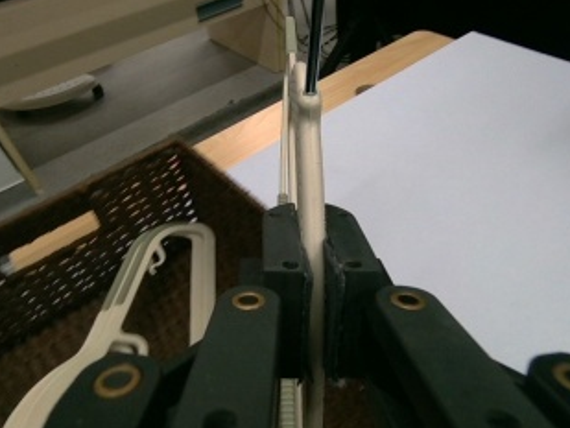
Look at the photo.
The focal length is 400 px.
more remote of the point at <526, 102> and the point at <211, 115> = the point at <211, 115>
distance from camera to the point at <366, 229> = 42.4 cm
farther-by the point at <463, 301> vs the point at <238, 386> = 30.9 cm
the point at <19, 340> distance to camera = 33.9 cm
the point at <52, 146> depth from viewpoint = 155.5 cm
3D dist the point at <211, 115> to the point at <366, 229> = 135.7 cm
